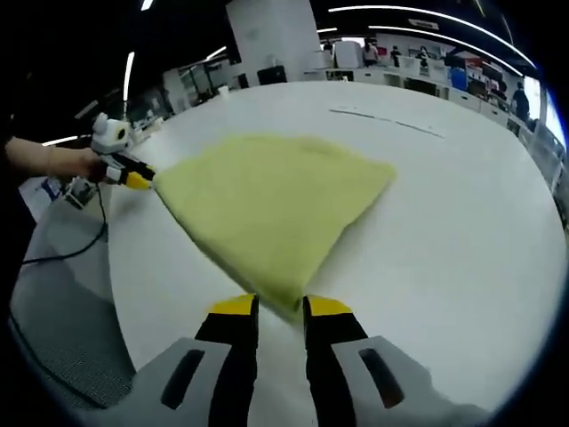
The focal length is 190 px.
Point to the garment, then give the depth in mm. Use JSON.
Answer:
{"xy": [267, 196], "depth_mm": 210}

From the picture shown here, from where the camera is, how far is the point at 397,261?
127mm

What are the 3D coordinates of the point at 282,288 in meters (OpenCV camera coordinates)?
(0.001, 0.053, 0.127)

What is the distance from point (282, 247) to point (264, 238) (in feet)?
0.068

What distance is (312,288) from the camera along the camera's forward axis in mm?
131

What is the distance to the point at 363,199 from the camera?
6.69 inches

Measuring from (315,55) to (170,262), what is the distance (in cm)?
283.9

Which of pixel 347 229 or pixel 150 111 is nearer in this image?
pixel 347 229

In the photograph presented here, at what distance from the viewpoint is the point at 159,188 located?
0.304 m

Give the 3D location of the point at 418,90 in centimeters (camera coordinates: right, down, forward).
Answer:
(208.2, -187.7, 180.7)

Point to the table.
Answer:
(462, 249)

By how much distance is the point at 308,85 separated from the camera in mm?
802

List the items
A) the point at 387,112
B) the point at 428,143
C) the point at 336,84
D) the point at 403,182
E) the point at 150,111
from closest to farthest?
the point at 403,182
the point at 428,143
the point at 387,112
the point at 336,84
the point at 150,111

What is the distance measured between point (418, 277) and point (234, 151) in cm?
32.6

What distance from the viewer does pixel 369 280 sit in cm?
12.4

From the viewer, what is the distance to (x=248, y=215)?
0.193 meters

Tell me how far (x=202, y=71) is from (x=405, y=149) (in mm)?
6713

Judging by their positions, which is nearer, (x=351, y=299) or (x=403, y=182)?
(x=351, y=299)

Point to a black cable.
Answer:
(62, 258)

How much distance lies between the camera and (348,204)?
169mm
